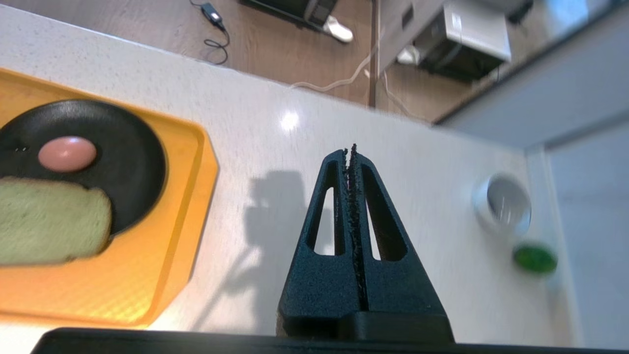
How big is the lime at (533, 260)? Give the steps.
Physical span ~ 6.3 cm
Opposite edges: (532, 273), (537, 242)
Apparent span = sqrt((537 - 532)**2 + (273 - 242)**2) = 31 px
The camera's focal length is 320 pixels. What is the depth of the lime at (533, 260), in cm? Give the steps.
Depth = focal length * physical span / apparent span = 320 * 6.3 / 31 = 65.0 cm
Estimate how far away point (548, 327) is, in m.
0.608
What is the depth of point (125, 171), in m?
0.435
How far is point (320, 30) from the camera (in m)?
1.664
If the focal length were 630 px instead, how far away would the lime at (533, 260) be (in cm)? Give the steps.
Depth = focal length * physical span / apparent span = 630 * 6.3 / 31 = 128.0 cm
